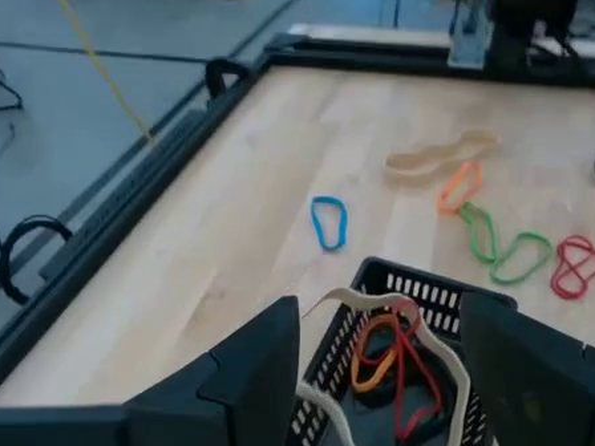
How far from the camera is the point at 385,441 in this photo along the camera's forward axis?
0.260 m

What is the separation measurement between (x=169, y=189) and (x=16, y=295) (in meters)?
1.090

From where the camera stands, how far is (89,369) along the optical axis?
1.083 feet

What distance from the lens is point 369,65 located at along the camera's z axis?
63.9 centimetres

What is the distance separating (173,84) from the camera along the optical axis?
2.594 m

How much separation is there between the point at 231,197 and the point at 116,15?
375.4 cm

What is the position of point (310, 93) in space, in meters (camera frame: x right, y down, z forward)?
(0.019, -0.183, 0.613)

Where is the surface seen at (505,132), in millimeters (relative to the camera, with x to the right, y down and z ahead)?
(251, -110, 500)

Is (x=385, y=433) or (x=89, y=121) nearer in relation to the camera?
(x=385, y=433)

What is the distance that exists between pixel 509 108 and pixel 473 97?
5.1cm

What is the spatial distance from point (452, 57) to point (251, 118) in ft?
1.010

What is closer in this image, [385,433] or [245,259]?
[385,433]

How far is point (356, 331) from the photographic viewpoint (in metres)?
0.304

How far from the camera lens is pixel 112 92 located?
2.594 meters

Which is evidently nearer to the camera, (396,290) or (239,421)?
(239,421)

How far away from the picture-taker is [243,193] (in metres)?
0.466

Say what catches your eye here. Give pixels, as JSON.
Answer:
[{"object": "tan band", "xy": [369, 301]}]

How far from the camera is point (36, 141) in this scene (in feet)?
7.439
